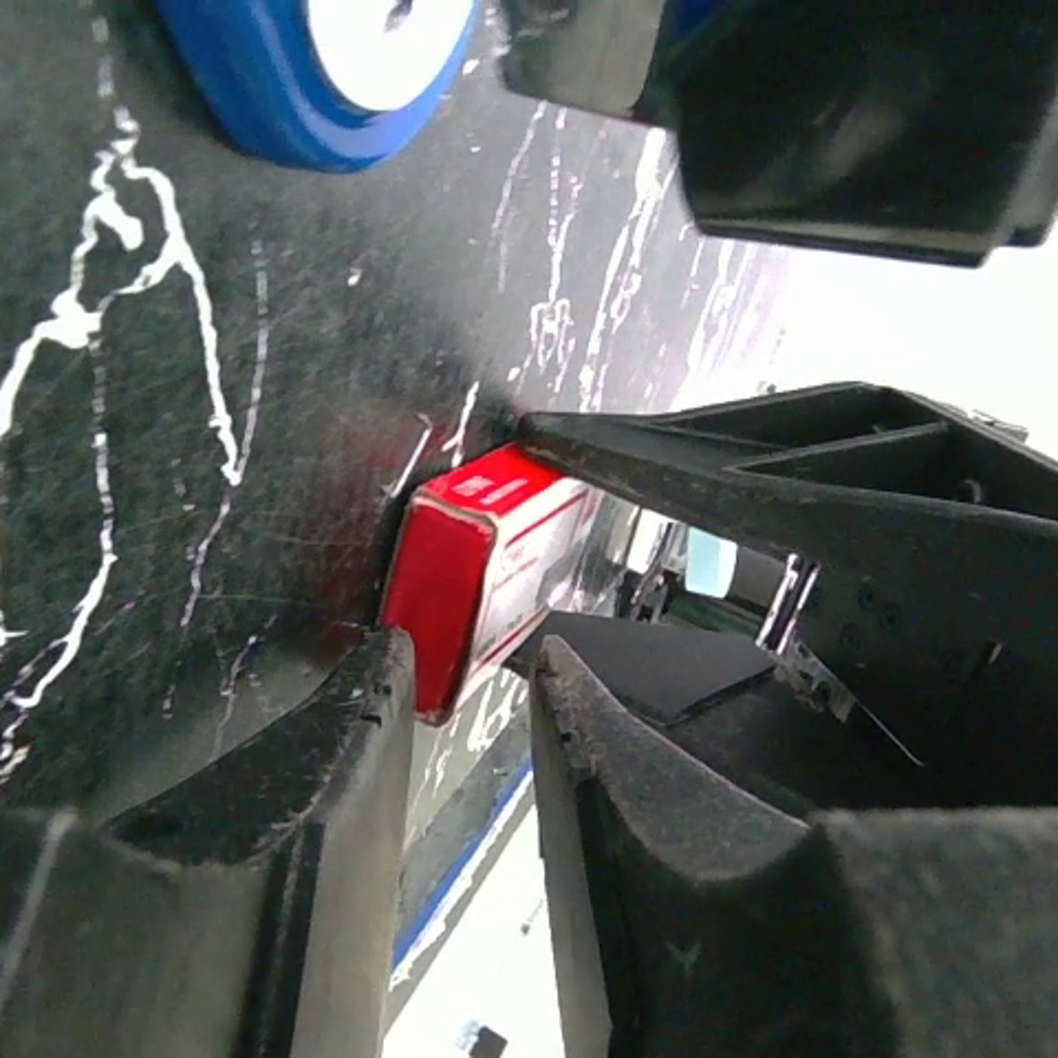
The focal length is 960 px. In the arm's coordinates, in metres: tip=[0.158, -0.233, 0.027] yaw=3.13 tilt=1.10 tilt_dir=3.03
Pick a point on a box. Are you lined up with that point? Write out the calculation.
Box: at (497, 519)
Spot straight below the gripper: (385, 614)
Error right in the picture ≈ 0.016 m
Error up in the picture ≈ 0.014 m
Picture right, in the arm's axes = (cos(yaw), sin(yaw)) = (cos(3.13), sin(3.13)) = (-1.000, 0.012)
Picture up, in the arm's axes = (-sin(yaw), cos(yaw)) = (-0.012, -1.000)
Move = error right · picture right + error up · picture up = 0.016 · (-1.000, 0.012) + 0.014 · (-0.012, -1.000) = (-0.016, -0.014) m
New position = tip + move = (0.158, -0.233) + (-0.016, -0.014) = (0.142, -0.247) m
Distance to move = √((-0.016)² + (-0.014)²) = 0.021 m
Lined up (within 0.02 m)? 0.021 ≥ 0.02, so no
